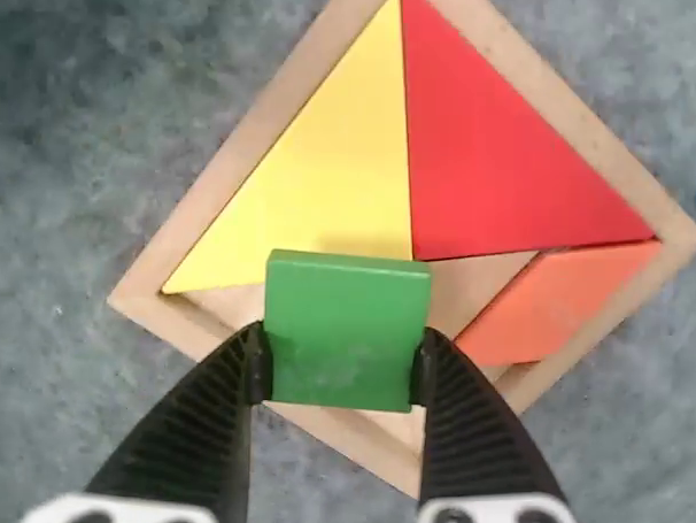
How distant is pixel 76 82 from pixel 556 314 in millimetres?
154

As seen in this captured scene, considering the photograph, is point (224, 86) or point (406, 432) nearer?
point (224, 86)

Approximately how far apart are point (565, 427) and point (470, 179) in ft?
0.343

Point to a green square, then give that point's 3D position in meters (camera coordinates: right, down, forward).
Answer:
(346, 327), at (0.000, 0.016, 0.124)

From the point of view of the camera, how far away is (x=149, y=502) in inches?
3.02

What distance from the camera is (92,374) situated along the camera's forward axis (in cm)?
16.3

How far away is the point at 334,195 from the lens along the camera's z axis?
0.483 ft

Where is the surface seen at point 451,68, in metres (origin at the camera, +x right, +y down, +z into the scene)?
(0.028, -0.051, 0.139)

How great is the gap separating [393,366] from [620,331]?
0.099 meters

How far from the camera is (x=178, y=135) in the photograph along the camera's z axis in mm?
143

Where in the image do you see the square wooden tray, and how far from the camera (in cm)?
(231, 156), 14.1 cm

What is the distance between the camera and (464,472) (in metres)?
0.085

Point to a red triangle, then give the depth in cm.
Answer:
(486, 159), 14.8 cm

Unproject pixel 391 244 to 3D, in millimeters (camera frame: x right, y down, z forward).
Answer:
(13, -5, 153)

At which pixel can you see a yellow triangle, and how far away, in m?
[325, 183], 0.146 m

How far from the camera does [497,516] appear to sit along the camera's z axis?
7.4 centimetres

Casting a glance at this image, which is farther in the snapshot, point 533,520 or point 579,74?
point 579,74

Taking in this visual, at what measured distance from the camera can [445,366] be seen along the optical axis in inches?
4.53

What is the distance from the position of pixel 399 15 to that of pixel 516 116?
0.042 metres

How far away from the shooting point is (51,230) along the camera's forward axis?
147 mm
